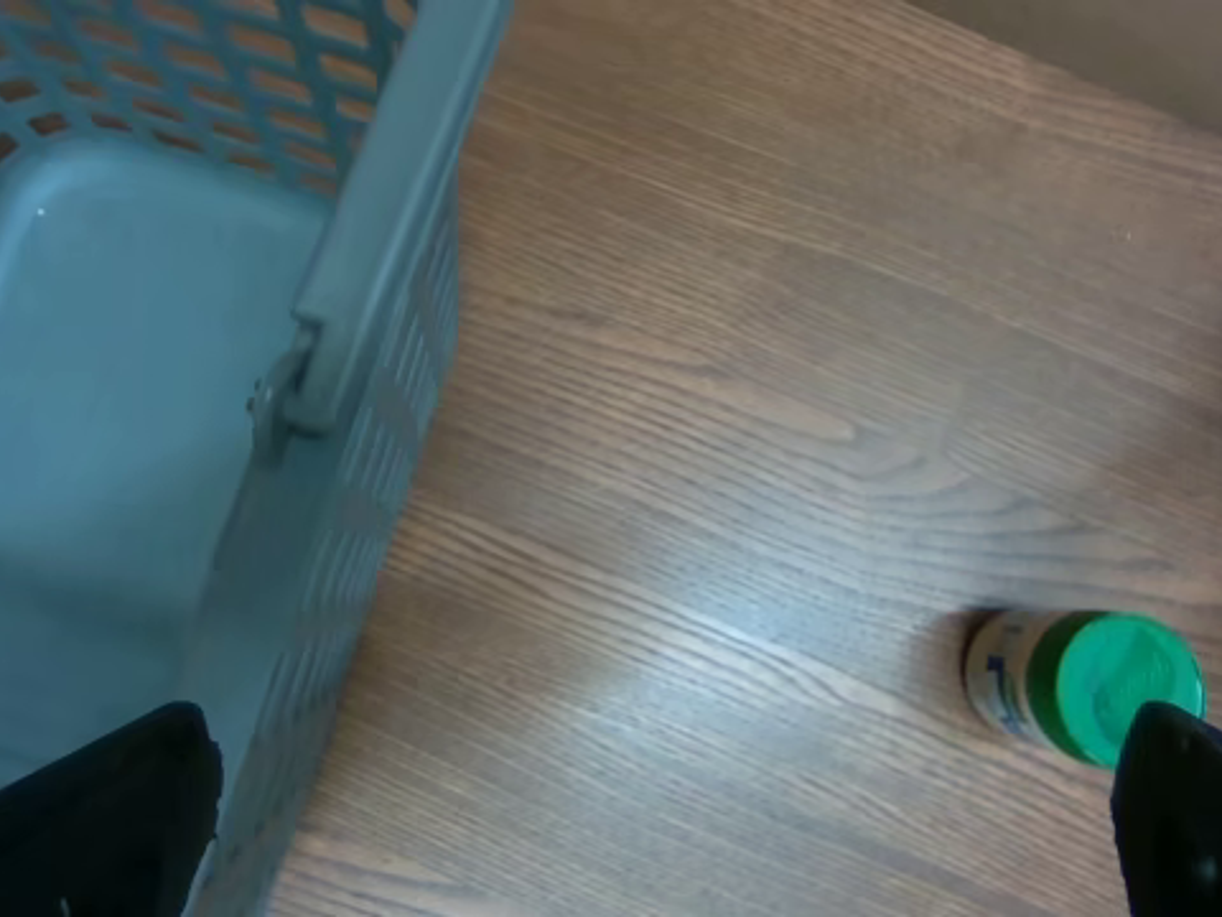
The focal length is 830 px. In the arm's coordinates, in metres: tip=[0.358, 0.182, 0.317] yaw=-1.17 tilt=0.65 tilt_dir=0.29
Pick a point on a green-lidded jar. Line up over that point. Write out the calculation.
Green-lidded jar: at (1065, 666)
Where the gripper would land: (565, 647)
Offset right in the image: about 0.173 m
Offset up in the image: about 0.000 m
Image right, in the arm's axes = (cos(yaw), sin(yaw)) = (cos(-1.17), sin(-1.17)) = (0.390, -0.921)
Image up, in the arm's axes = (-sin(yaw), cos(yaw)) = (0.921, 0.390)
Move = offset right * image right + offset up * image up = 0.173 * (0.390, -0.921) + 0.000 * (0.921, 0.390) = (0.067, -0.159) m
Target = tip + move = (0.358, 0.182) + (0.067, -0.159) = (0.425, 0.023) m
Length of the move = sqrt(0.067^2 + (-0.159)^2) = 0.173 m
Already lined up (within 0.02 m)? 0.173 >= 0.02, so no
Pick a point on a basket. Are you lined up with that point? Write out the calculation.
Basket: at (131, 187)
Where the gripper would land: (565, 647)
Offset right in the image: about -0.229 m
Offset up in the image: about 0.228 m
Image right, in the arm's axes = (cos(yaw), sin(yaw)) = (cos(-1.17), sin(-1.17)) = (0.390, -0.921)
Image up, in the arm's axes = (-sin(yaw), cos(yaw)) = (0.921, 0.390)
Move = offset right * image right + offset up * image up = -0.229 * (0.390, -0.921) + 0.228 * (0.921, 0.390) = (0.121, 0.300) m
Target = tip + move = (0.358, 0.182) + (0.121, 0.300) = (0.479, 0.482) m
Length of the move = sqrt(0.121^2 + 0.300^2) = 0.323 m
Lined up (within 0.02 m)? 0.323 >= 0.02, so no
